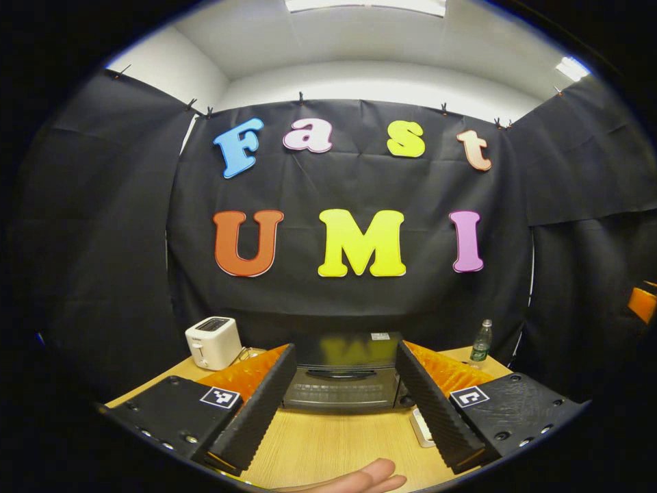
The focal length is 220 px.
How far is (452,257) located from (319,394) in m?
0.696

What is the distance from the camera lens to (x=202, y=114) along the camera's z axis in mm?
859

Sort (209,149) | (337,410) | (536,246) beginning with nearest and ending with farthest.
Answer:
(337,410) < (536,246) < (209,149)

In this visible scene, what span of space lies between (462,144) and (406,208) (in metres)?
0.518

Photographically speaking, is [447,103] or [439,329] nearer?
[439,329]

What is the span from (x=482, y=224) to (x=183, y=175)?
133.6cm

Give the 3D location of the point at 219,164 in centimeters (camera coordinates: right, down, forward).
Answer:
(-51.4, -42.8, 85.8)

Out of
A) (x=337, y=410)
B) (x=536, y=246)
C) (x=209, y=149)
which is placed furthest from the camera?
(x=209, y=149)

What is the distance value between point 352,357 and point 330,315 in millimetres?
354

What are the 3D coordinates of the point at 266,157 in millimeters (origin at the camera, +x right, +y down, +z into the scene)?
(-274, -435, 844)

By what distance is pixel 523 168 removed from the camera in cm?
68.1

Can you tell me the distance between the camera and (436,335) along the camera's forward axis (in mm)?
723

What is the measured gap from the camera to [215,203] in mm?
830

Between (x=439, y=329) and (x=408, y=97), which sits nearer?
(x=439, y=329)

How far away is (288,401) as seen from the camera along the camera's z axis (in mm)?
373

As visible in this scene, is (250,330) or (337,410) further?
(250,330)

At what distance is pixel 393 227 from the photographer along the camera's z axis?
78.1cm

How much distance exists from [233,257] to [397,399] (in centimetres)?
75.7

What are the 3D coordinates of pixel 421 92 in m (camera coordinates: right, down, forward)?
(0.513, -1.052, 0.893)

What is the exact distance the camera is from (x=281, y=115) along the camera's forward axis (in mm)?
868

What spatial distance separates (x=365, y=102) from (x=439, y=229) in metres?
0.798

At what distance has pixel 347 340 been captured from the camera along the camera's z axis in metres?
0.490

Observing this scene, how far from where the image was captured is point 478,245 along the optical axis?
2.395 ft
